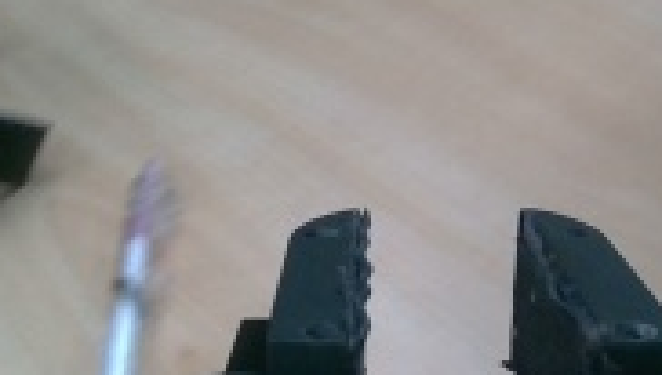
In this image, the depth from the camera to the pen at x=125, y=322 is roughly 0.23 metres.
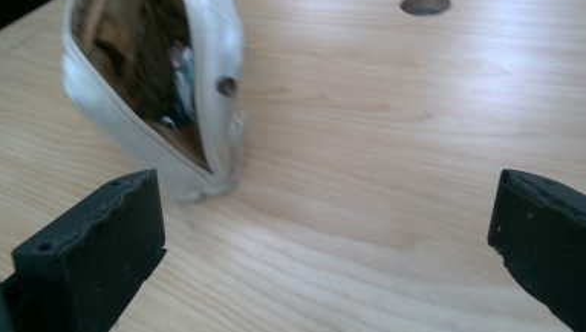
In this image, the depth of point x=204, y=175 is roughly 0.21 metres.
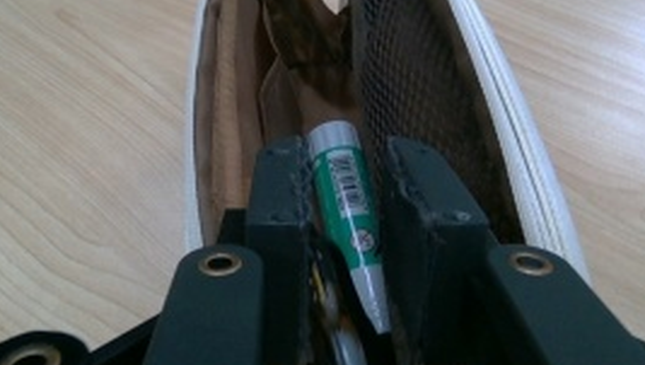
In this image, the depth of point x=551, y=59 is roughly 0.29 metres.
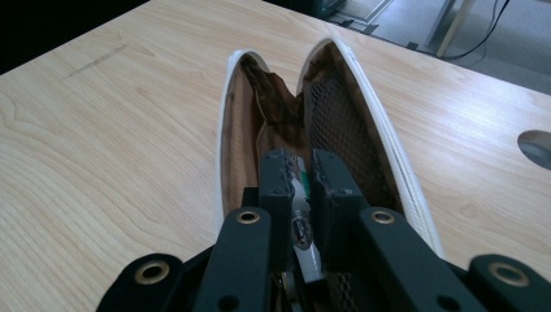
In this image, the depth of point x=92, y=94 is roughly 0.32 metres.
